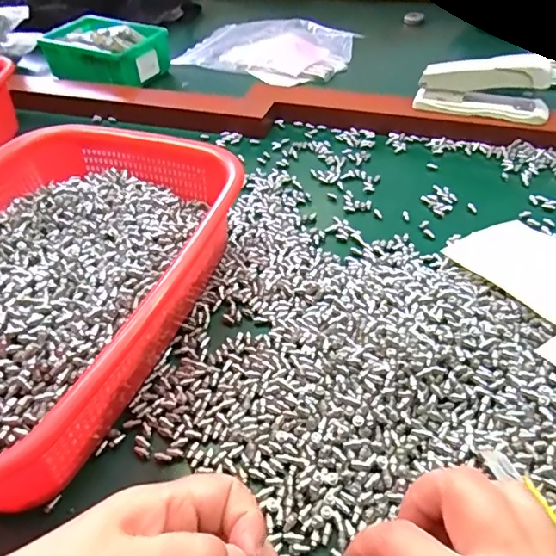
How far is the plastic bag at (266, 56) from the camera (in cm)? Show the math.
Edge pixels: (186, 49), (346, 69)
True size: about 22.3 cm
Size in the image = sqrt((346 - 186)^2 + (69 - 49)^2) = 161 px
Focal length: about 500 px
Distance = focal length * true size / size in the image = 500 * 22.3 / 161 = 69.3 cm
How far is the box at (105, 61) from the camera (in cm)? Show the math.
Edge pixels: (37, 42), (170, 56)
True size: about 17.8 cm
Size in the image = sqrt((170 - 37)^2 + (56 - 42)^2) = 134 px
Distance = focal length * true size / size in the image = 500 * 17.8 / 134 = 66.4 cm
